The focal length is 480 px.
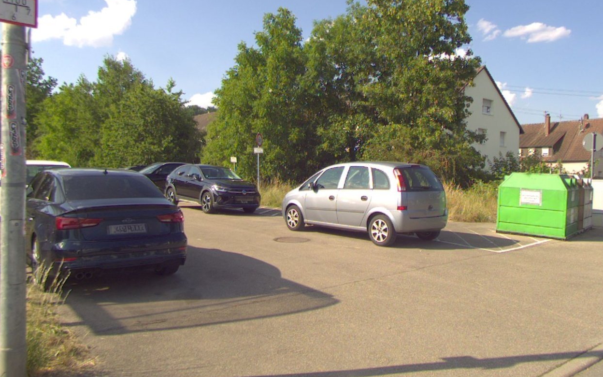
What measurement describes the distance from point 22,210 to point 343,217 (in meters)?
7.49

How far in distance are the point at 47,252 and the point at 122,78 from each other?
153ft

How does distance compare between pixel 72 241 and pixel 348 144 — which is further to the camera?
pixel 348 144

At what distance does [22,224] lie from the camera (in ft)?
9.98

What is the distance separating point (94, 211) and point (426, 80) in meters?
23.3

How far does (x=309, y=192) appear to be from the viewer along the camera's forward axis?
10.9m

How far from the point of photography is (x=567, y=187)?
1094cm

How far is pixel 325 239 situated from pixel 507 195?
5057 millimetres

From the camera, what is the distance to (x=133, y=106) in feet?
133

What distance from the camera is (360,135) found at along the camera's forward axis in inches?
1038

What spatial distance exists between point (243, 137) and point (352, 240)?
1951 centimetres

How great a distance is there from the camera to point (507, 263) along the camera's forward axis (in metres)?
7.86

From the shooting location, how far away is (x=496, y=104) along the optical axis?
144 feet

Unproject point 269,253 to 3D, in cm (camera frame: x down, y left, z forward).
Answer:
(105, 54, 811)

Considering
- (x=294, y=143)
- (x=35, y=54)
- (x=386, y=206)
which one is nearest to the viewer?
(x=35, y=54)

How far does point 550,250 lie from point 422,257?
9.45 feet

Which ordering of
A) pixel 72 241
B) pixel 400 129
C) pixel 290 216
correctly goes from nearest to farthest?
1. pixel 72 241
2. pixel 290 216
3. pixel 400 129

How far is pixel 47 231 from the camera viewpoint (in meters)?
5.37

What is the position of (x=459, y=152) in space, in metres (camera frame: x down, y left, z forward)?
(-1.54, -6.99, 21.40)

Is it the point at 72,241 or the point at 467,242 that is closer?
the point at 72,241

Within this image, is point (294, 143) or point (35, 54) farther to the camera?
point (294, 143)

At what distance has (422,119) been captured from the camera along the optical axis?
894 inches

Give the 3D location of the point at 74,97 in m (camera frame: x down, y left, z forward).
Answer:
(-8.83, 22.93, 47.62)
